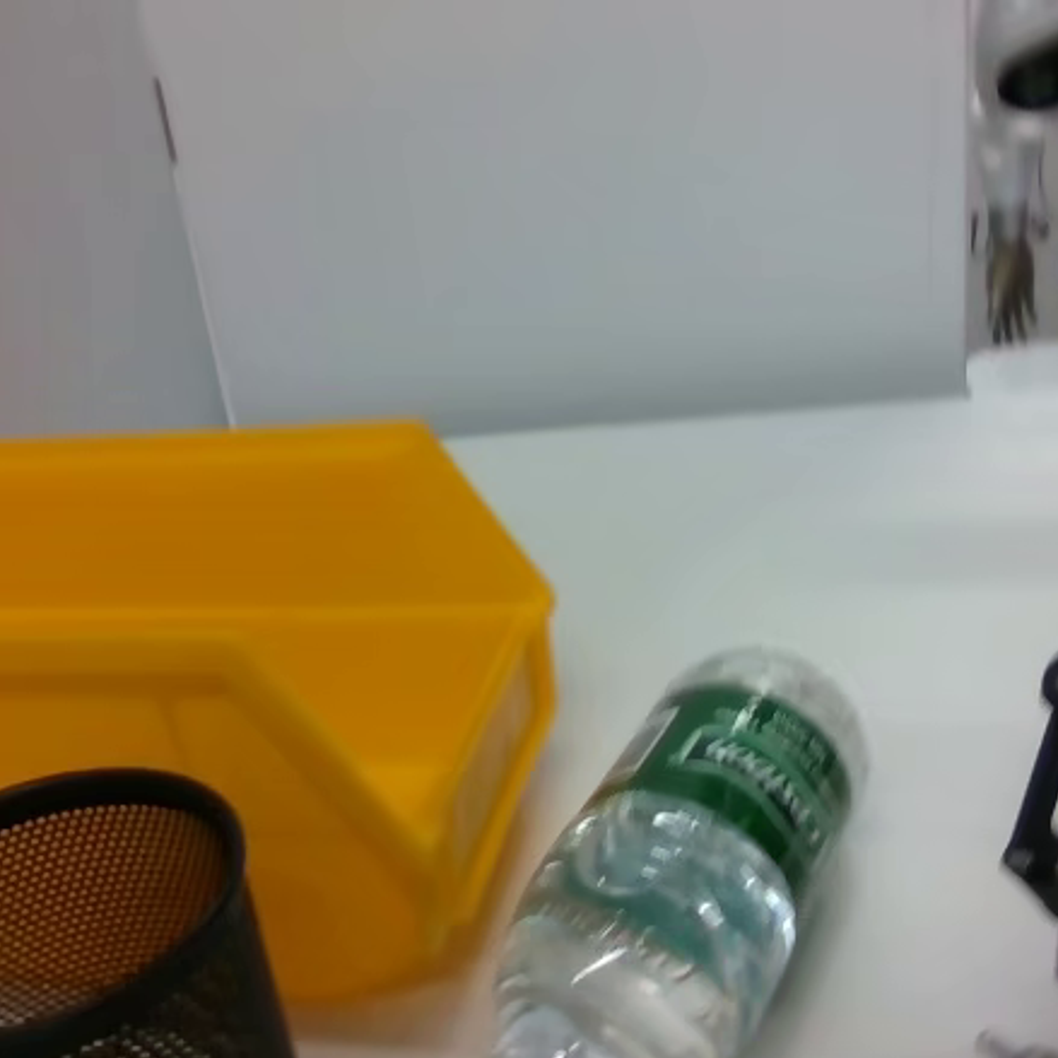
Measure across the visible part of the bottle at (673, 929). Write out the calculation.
Physical size ≈ 6.1 cm
Opposite edges: (535, 873), (782, 974)
Size in pixels = sqrt((782 - 535)^2 + (974 - 873)^2) = 267 px
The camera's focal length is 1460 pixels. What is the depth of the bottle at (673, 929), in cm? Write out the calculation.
Distance from the camera = focal length * physical size / size in pixels = 1460 * 6.1 / 267 = 33.4 cm
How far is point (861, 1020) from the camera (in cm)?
35.6
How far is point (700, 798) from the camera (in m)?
0.350
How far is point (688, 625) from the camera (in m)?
0.558
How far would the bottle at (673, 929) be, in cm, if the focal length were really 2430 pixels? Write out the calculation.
Distance from the camera = focal length * physical size / size in pixels = 2430 * 6.1 / 267 = 55.5 cm
